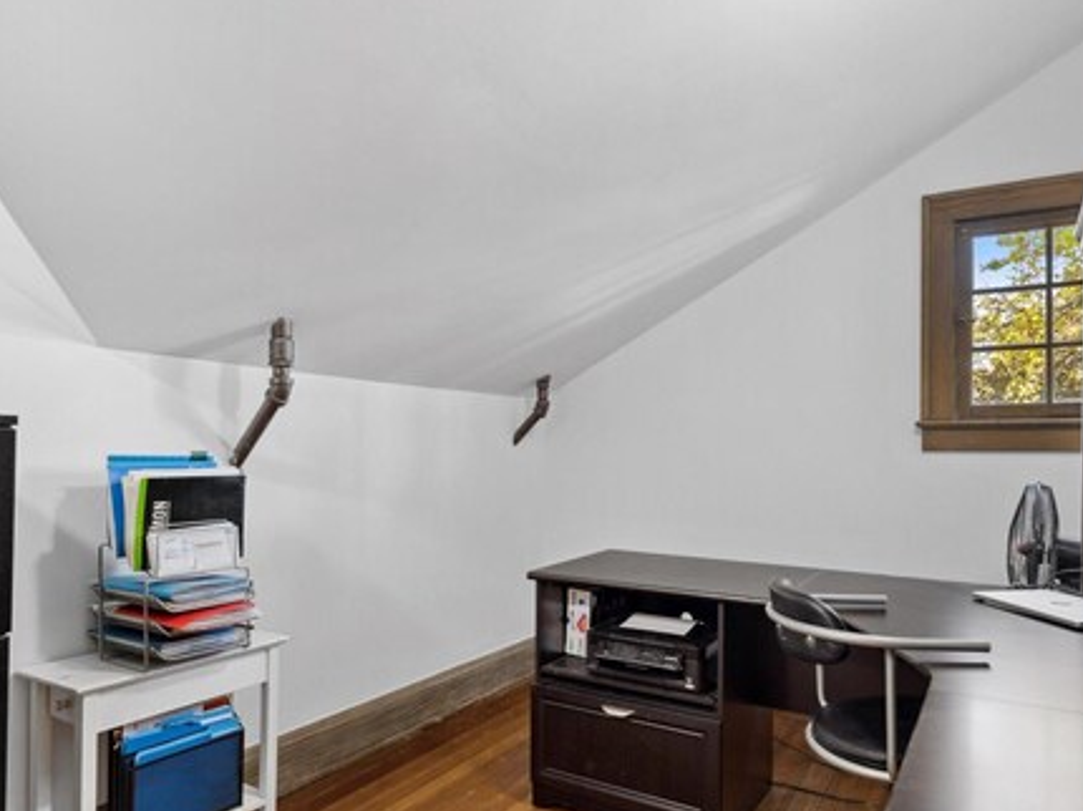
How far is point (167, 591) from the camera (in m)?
2.04
